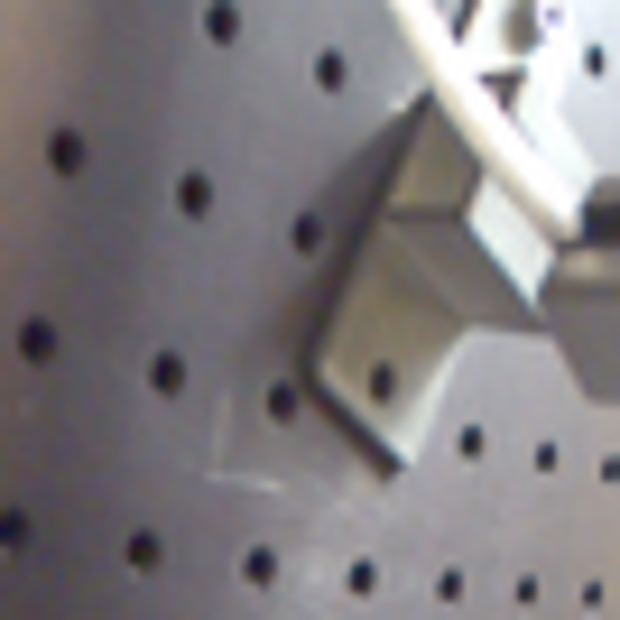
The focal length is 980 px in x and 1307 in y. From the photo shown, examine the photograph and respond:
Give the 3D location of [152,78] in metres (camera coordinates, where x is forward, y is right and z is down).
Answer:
(0.170, -0.028, -0.031)

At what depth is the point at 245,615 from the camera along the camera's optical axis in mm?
185

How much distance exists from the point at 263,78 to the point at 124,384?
5.0cm

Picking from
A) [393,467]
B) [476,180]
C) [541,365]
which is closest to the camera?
[476,180]

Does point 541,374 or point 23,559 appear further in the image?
point 541,374

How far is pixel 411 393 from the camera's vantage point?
0.655 ft

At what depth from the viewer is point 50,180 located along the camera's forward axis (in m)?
0.161

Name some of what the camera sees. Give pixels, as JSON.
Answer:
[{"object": "cable", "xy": [402, 4]}]

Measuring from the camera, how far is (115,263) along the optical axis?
168 mm

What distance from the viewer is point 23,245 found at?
15.9 centimetres

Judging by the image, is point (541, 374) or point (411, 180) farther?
point (541, 374)

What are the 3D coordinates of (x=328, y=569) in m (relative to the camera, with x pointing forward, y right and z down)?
(0.195, 0.004, 0.039)

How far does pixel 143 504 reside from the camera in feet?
0.567

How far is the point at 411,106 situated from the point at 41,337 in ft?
0.275

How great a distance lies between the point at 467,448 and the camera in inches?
8.67

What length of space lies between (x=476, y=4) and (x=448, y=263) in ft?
0.152

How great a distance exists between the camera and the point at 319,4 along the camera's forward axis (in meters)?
0.188

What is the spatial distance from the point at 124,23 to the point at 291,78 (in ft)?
0.114
